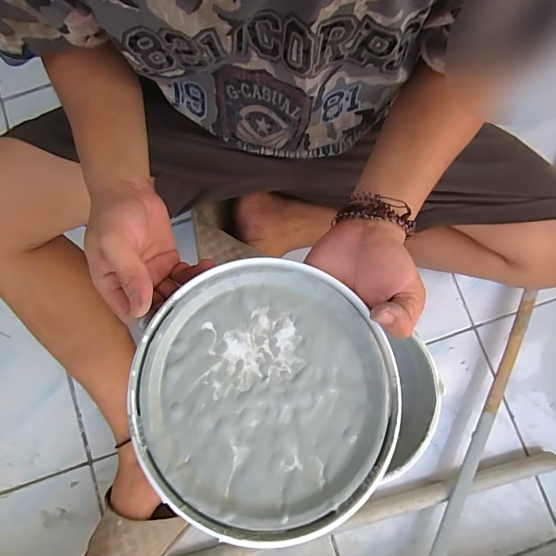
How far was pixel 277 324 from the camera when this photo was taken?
27.3 centimetres

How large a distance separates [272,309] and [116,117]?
232 millimetres

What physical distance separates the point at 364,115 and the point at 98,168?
10.17 inches

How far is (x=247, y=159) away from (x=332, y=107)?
11.4 centimetres

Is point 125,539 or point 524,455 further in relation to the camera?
point 524,455

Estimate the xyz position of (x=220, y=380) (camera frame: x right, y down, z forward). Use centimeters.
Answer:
(-4.0, 7.0, 25.3)

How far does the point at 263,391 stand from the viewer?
0.25 m

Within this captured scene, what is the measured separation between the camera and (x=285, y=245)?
50.9cm

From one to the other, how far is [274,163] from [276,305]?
20.7cm

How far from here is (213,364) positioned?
0.844 feet

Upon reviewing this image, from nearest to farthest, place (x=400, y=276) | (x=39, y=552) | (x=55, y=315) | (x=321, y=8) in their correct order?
(x=321, y=8) → (x=400, y=276) → (x=55, y=315) → (x=39, y=552)

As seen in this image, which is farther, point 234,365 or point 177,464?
point 234,365

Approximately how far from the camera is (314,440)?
245mm

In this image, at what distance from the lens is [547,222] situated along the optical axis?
1.355 ft

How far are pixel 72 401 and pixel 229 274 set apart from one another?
42.5 centimetres

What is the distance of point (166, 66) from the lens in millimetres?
304

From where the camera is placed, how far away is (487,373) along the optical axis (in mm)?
541

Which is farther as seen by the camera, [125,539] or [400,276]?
[125,539]

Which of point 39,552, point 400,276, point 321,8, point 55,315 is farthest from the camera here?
point 39,552

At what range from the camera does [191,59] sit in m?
0.29

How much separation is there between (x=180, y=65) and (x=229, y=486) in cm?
32.3

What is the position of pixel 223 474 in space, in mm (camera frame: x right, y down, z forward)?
(-34, 121, 232)

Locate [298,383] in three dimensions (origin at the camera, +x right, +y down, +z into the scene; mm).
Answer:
(14, 73, 257)
